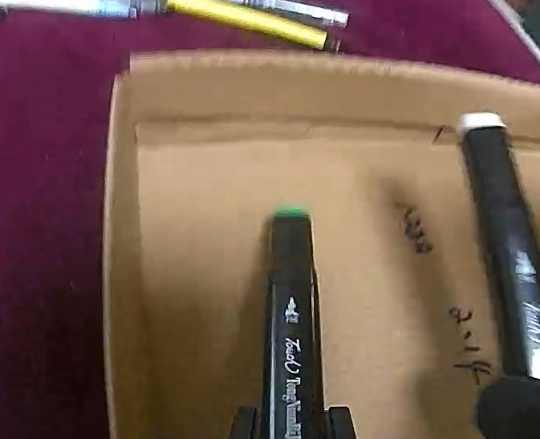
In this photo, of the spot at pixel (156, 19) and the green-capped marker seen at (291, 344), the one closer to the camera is the green-capped marker seen at (291, 344).
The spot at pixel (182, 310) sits 0.151 m from the camera.
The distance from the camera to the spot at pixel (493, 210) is 0.121 m.
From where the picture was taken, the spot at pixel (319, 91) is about 0.180 m away.
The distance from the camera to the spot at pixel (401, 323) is 0.159 m.
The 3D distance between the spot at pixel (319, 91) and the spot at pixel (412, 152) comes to 0.052 m.
